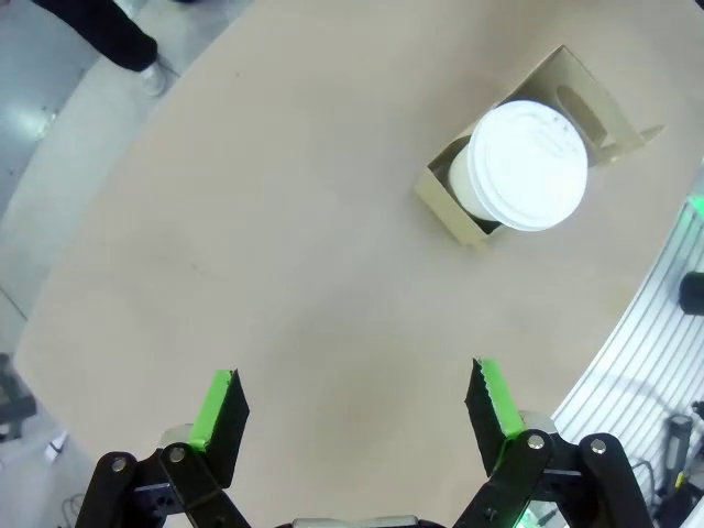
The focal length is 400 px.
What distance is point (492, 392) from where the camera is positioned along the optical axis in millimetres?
115

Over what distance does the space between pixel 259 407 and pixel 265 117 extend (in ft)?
1.079

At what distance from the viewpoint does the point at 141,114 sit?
1362 millimetres

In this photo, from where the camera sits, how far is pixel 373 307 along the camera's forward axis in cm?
42.2

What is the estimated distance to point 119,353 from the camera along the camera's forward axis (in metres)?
0.428

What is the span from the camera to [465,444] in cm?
42.0

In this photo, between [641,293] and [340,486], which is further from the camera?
[641,293]

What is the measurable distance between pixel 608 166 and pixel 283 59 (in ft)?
1.375

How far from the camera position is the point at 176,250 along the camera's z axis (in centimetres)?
42.6

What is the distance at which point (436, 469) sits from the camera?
42.1cm

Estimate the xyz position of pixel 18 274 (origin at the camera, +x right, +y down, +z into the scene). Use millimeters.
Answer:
(-1603, 22, 1436)

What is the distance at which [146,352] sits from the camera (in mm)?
427

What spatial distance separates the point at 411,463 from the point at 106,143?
1626mm

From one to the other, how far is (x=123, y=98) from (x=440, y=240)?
1566mm

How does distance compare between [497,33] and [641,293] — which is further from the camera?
[641,293]

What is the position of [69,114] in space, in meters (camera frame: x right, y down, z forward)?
(-1.259, -0.692, 1.370)

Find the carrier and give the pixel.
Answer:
(444, 206)
